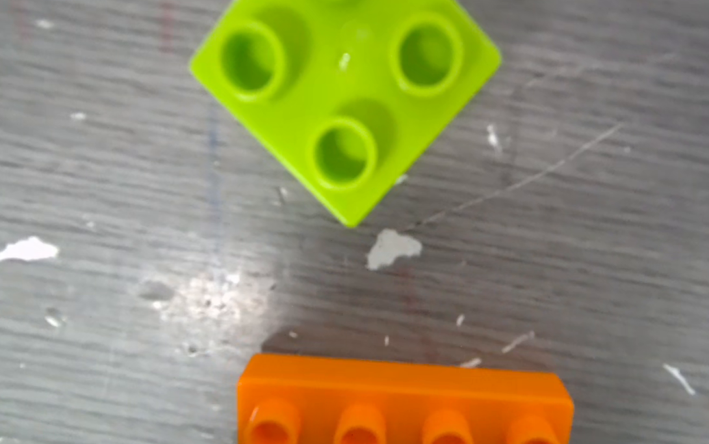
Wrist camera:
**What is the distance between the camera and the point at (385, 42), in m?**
0.058

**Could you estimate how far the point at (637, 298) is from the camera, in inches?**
3.1

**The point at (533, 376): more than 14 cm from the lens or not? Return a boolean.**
False

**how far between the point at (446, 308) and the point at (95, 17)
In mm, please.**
80

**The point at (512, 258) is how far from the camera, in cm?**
8.0

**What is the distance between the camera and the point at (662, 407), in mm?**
82

